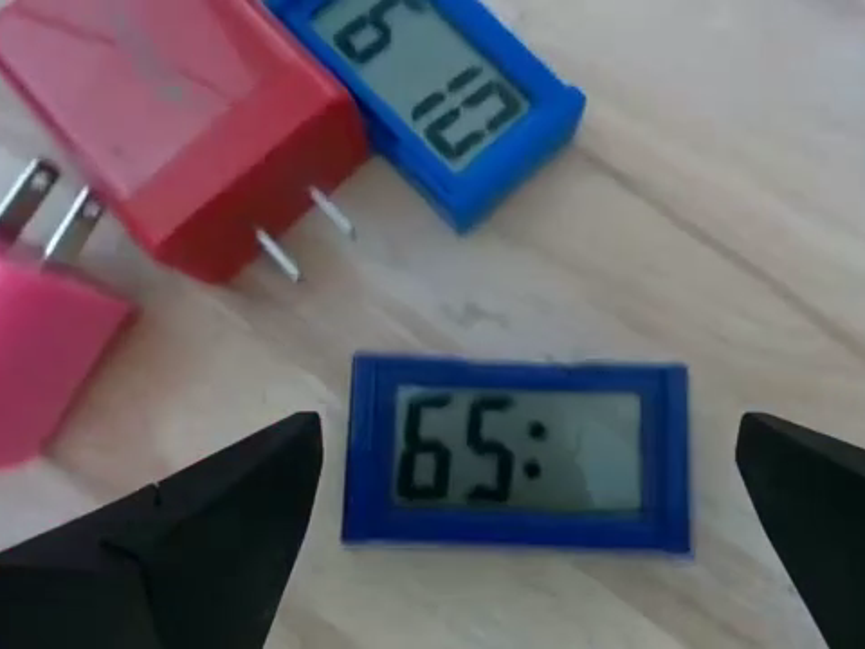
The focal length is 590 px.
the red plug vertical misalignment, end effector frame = Up 5.4 centimeters.
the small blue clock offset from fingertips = Left 0.2 centimeters, down 0.1 centimeters, back 0.5 centimeters.
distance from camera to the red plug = 9.6 centimeters.
